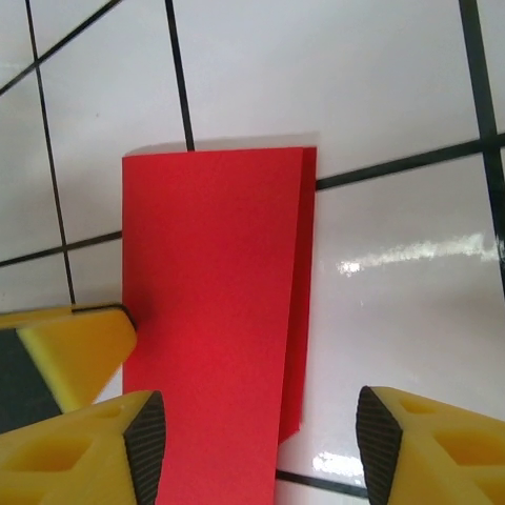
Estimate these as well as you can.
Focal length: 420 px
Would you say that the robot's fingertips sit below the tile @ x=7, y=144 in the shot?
Yes.
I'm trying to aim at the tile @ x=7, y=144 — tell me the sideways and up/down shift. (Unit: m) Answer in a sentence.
Pointing the fingers straight at the tile @ x=7, y=144 calls for a shift of 0.149 m to the left and 0.023 m up.
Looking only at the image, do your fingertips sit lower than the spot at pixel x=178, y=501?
No.
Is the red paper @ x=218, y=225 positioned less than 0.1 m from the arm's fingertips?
yes
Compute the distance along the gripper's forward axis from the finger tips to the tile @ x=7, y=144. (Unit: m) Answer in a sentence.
Counting only the direction the gripper points, the tile @ x=7, y=144 is ahead of the jaw tips by 0.181 m.
